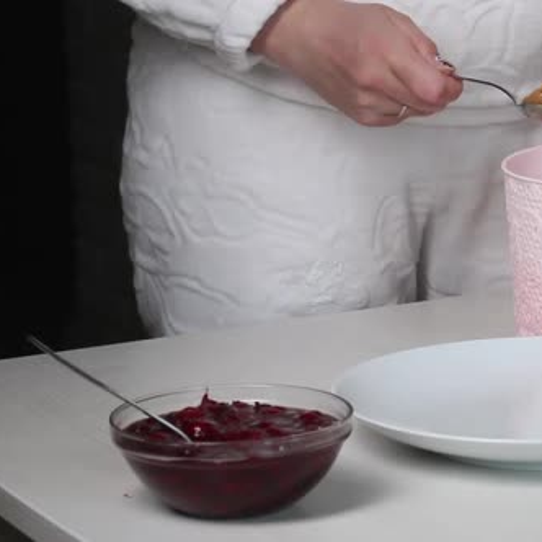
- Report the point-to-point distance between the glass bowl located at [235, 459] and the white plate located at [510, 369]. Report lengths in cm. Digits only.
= 34
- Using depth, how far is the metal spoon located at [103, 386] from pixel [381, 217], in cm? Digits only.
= 67
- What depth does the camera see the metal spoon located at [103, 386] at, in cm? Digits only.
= 163
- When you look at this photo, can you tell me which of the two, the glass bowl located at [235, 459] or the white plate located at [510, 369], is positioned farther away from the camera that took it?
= white plate
